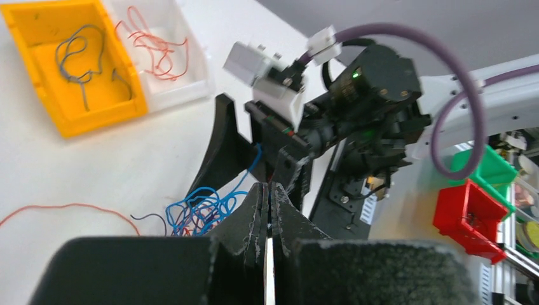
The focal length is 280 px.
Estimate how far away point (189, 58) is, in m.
0.494
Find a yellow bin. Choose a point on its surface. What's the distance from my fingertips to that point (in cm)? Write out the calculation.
Where the fingertips would meet: pixel (270, 189), depth ~ 14.9 cm
Yellow bin: pixel (75, 57), depth ~ 44.2 cm
Forward = object depth - fingertip depth = 44.2 - 14.9 = 29.3 cm
Right of the fingertips ~ -31.9 cm
Down from the fingertips ~ -17.6 cm
Total distance = sqrt(forward**2 + right**2 + down**2) = sqrt(29.3**2 + (-31.9)**2 + (-17.6)**2) = 46.8 cm
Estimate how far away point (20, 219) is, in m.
0.355
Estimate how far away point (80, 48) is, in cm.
44.9
